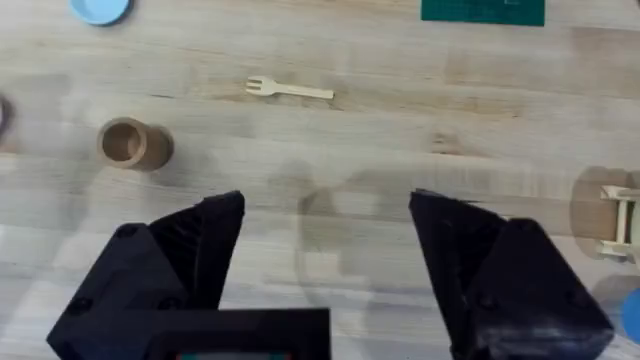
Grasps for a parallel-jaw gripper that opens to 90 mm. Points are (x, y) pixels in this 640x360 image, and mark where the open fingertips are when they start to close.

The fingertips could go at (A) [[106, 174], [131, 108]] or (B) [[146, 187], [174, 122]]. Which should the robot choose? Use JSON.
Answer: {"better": "A", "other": "slips"}

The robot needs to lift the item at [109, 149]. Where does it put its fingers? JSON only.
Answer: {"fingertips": [[125, 177], [145, 114]]}

